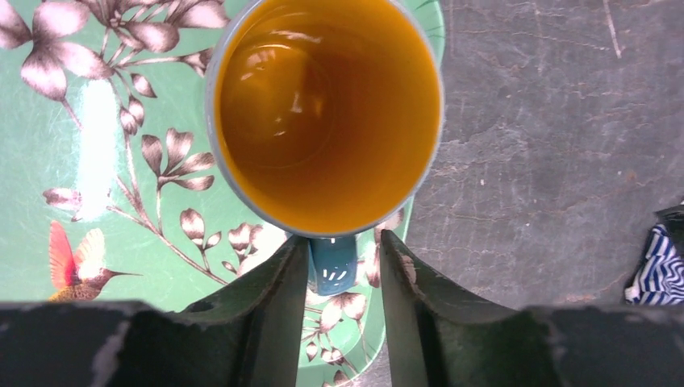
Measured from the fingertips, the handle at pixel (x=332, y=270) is 0.6 inches away.
